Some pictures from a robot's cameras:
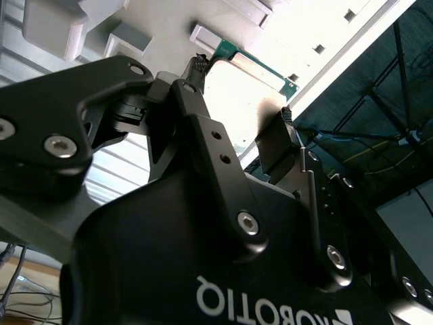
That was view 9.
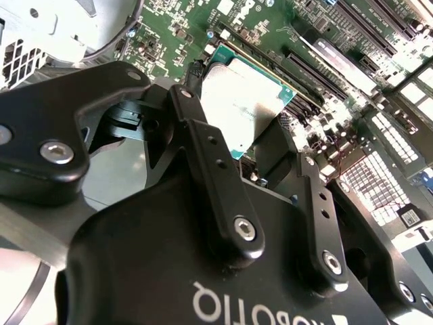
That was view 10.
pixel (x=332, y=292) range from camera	7.3 cm
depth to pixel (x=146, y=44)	28.1 cm
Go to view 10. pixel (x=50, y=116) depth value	7.3 cm
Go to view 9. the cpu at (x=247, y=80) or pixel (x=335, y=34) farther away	pixel (x=335, y=34)
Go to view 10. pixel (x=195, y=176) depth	8.3 cm
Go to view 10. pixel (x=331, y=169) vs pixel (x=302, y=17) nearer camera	pixel (x=302, y=17)
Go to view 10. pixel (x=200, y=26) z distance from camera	26.8 cm
